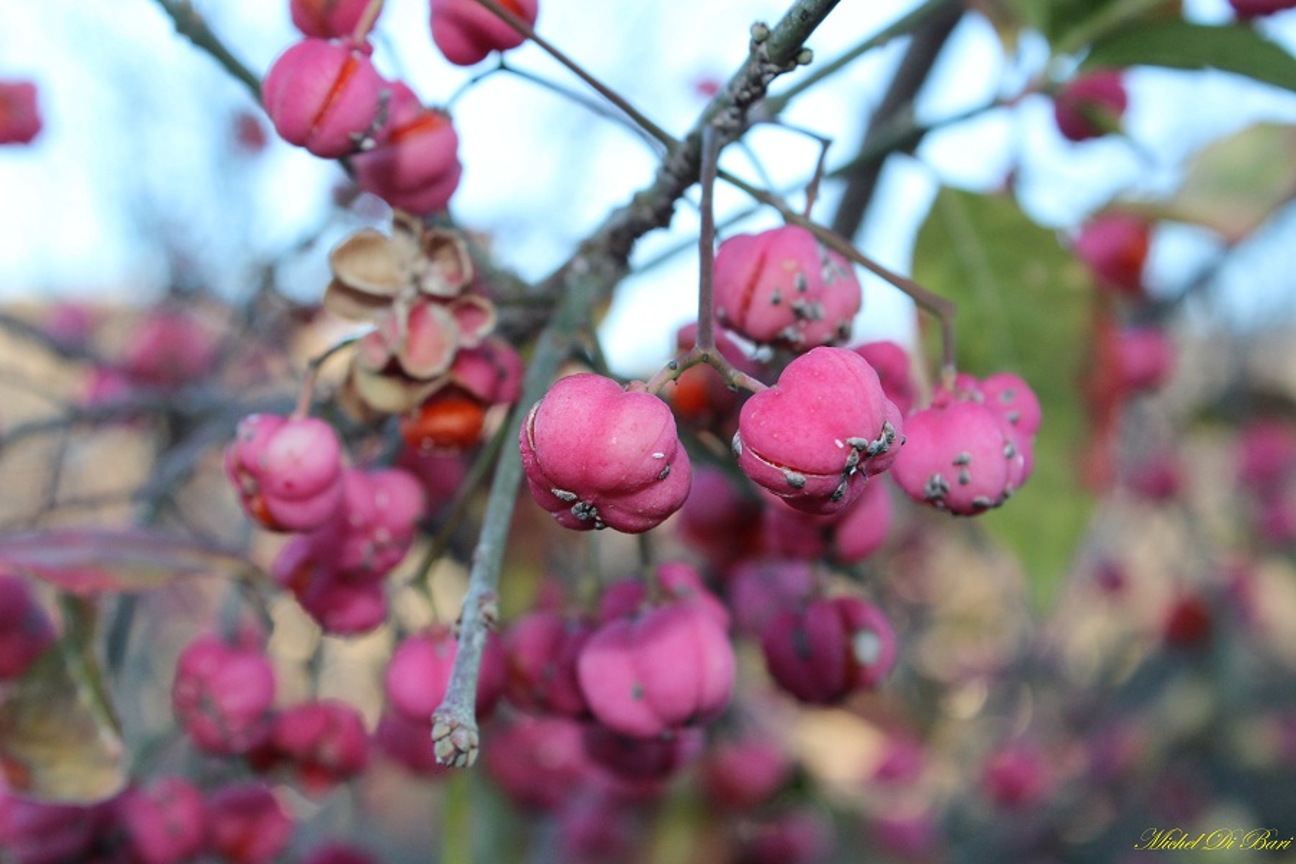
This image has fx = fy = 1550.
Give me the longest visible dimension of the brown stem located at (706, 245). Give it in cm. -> About 1.6 cm.
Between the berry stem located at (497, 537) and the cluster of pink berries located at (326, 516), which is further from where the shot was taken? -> The cluster of pink berries.
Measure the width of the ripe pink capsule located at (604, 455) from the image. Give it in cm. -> About 1.2 cm.
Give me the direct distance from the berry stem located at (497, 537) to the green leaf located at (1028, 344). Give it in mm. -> About 88 mm.
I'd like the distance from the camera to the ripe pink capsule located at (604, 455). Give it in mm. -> About 104 mm.
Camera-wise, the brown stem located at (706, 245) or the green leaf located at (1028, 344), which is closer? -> The brown stem.
